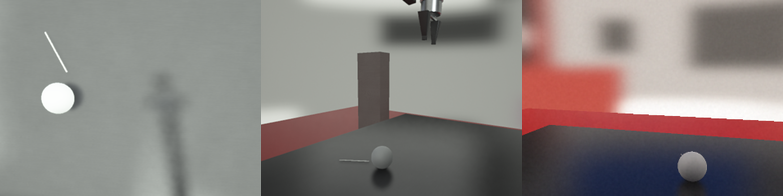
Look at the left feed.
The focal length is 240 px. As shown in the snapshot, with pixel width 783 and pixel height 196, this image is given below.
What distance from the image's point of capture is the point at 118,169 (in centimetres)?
49.1

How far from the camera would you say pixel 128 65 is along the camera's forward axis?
0.475 metres

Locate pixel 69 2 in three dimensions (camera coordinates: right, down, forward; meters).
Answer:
(-0.113, -0.177, 0.482)

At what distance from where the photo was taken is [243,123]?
45.3 cm

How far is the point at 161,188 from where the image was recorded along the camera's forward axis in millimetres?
482

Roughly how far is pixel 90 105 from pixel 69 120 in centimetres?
5.3

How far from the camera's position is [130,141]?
484 mm

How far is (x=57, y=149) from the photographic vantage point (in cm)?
50.5

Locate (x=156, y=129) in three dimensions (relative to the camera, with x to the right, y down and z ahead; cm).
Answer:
(5.0, 6.3, 47.6)

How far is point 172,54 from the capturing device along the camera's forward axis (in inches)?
18.22

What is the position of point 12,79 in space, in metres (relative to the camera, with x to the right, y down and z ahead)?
(-0.232, -0.035, 0.507)

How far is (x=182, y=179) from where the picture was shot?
0.475 meters

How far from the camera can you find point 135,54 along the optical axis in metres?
0.472
